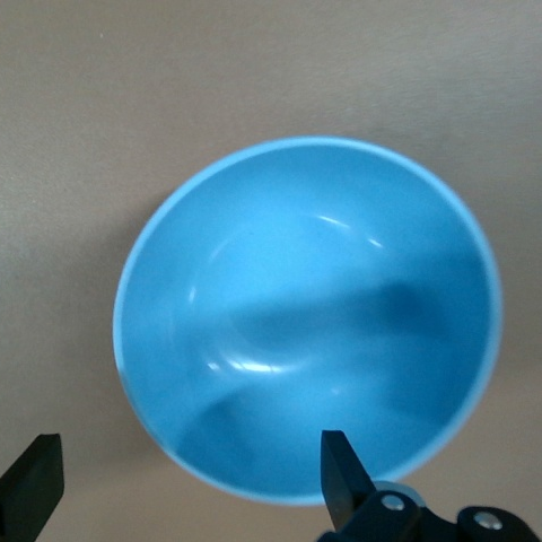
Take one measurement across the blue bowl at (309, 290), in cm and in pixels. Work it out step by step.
Real size ~ 13.4 cm
Edges: (121, 375), (492, 261)
Size in pixels = sqrt((492 - 121)**2 + (375 - 261)**2) = 388 px
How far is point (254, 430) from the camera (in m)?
0.190
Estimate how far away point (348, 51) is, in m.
0.183
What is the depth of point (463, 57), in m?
0.184
